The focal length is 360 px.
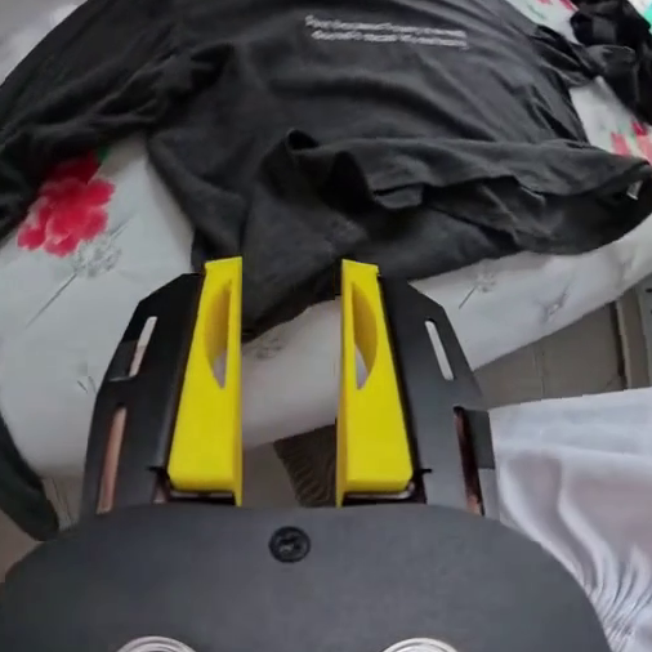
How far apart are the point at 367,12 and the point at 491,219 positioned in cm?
25.1

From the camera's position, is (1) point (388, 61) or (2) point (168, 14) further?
(1) point (388, 61)

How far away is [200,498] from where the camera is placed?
0.066m

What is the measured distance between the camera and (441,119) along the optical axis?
0.293m

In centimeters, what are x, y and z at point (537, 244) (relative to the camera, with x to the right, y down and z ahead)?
(20.5, -7.1, 31.0)

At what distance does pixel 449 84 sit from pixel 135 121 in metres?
0.302

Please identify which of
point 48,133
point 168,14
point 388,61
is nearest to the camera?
point 48,133

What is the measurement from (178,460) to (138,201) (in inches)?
8.15

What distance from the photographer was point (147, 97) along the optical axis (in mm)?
200

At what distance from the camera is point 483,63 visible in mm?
337

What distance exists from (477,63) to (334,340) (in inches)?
14.43

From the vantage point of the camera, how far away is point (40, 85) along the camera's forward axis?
7.20 inches

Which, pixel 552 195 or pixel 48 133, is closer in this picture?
pixel 48 133

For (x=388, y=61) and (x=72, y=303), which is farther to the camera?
(x=388, y=61)

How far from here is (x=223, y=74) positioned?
0.224 metres

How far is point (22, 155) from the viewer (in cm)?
16.9

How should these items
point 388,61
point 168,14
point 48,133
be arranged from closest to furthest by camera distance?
1. point 48,133
2. point 168,14
3. point 388,61

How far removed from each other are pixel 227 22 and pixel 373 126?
0.526 ft

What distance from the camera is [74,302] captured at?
0.194 metres

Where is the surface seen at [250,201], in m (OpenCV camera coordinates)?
(-0.050, -0.083, 0.229)

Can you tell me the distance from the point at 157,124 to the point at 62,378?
18.5cm

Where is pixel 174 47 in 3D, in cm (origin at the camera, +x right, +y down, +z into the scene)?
(-11.8, -21.6, 21.3)

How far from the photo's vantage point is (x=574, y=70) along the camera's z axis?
413 millimetres
